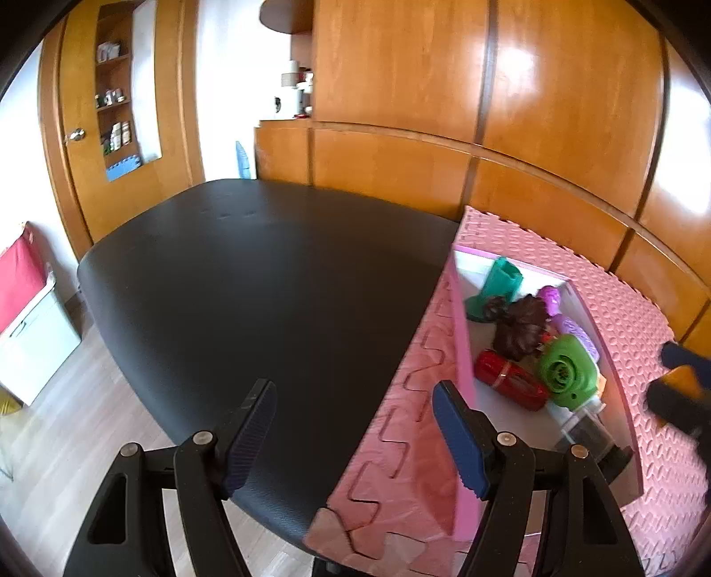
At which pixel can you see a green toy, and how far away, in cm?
[567, 373], 16.8 cm

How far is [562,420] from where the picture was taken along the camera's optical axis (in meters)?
0.173

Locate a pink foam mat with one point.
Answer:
[622, 320]

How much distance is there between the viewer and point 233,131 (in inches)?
46.70

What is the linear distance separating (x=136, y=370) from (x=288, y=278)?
0.221m

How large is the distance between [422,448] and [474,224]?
0.400 meters

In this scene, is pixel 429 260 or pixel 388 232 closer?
pixel 429 260

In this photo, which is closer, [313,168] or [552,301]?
[552,301]

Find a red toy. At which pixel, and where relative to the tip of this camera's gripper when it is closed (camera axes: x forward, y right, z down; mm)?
(511, 380), offset (48, 120, 18)

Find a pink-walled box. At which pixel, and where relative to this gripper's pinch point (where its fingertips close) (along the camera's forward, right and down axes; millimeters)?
(462,337), offset (72, 86, -13)

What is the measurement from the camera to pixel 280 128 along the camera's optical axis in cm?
59.3

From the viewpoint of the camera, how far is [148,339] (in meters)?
0.256

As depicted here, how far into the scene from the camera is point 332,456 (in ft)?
0.548

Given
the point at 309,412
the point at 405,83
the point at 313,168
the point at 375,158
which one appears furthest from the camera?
the point at 313,168

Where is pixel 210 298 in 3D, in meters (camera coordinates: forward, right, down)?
(0.306, -0.176, -0.014)

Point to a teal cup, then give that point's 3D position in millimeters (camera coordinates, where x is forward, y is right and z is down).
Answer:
(500, 282), at (231, 138, -26)

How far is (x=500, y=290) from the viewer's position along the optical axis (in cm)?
23.3

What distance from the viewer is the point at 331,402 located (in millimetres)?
202

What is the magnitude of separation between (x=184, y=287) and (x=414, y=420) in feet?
1.079

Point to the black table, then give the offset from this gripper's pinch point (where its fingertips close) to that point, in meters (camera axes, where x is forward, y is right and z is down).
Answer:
(267, 311), offset (0.155, -0.093, -0.033)

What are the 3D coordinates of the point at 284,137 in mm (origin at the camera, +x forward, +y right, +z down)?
(598, -180, -452)

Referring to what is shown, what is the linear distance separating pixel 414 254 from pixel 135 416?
1007 millimetres

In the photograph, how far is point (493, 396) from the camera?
0.193 meters
